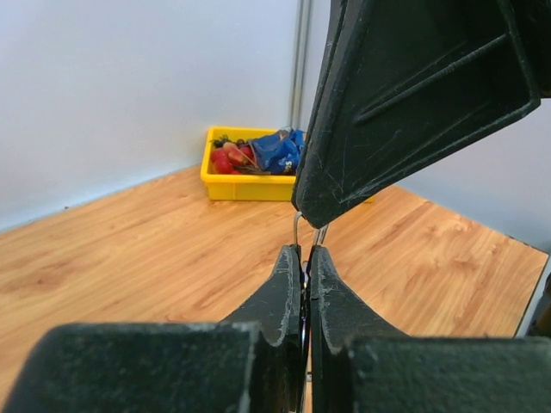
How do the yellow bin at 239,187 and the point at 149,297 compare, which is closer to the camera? the point at 149,297
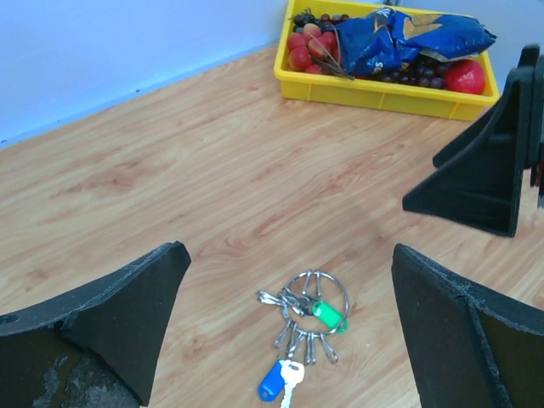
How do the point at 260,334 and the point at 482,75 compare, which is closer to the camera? the point at 260,334
